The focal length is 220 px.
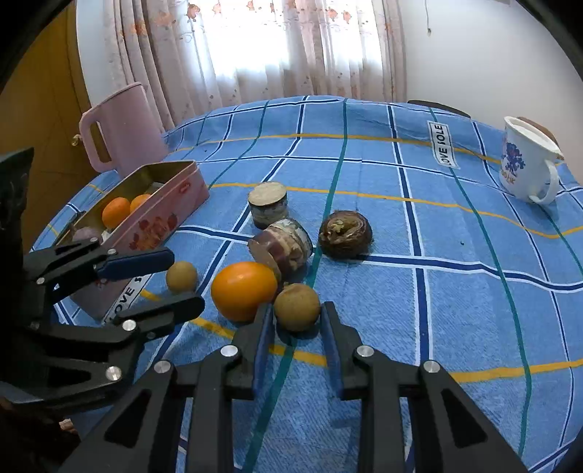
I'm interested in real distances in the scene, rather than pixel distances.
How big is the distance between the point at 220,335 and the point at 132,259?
8.0cm

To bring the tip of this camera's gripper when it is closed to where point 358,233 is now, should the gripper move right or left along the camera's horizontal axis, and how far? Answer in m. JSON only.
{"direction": "right", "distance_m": 0.043}

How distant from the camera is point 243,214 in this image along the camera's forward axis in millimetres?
209

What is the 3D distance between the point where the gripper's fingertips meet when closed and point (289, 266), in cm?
2.7

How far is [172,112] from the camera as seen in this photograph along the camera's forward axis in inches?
32.19

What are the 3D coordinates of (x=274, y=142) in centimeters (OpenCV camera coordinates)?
(-3.2, -17.7, 33.5)

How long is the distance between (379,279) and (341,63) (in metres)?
1.74

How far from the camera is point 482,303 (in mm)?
105

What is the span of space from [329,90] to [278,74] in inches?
16.18

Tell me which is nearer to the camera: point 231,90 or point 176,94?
point 176,94

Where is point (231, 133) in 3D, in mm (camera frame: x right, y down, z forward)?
(-123, -231, 385)

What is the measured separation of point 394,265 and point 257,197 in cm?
11.9

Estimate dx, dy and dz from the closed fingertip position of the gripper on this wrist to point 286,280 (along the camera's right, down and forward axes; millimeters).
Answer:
(-6, -17, 19)

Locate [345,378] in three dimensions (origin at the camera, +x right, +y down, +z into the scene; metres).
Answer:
(0.018, 0.045, 0.068)

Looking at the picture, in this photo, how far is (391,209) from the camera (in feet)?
0.60

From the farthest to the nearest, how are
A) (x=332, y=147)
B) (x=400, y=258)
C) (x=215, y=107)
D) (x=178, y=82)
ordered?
(x=215, y=107)
(x=178, y=82)
(x=332, y=147)
(x=400, y=258)

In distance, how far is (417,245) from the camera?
5.93 inches

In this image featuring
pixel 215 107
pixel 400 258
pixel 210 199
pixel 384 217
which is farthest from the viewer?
pixel 215 107

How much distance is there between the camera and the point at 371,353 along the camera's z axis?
0.249ft

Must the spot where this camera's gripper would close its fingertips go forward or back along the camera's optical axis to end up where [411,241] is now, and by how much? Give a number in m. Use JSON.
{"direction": "forward", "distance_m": 0.025}

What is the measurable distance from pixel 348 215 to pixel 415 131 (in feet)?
0.79

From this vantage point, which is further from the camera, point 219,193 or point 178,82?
point 178,82

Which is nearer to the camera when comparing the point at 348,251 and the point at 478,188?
the point at 348,251

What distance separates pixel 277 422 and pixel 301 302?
0.07m

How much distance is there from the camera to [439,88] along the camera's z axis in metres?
1.41

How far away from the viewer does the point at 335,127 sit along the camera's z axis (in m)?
0.32

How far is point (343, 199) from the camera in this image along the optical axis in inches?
8.02
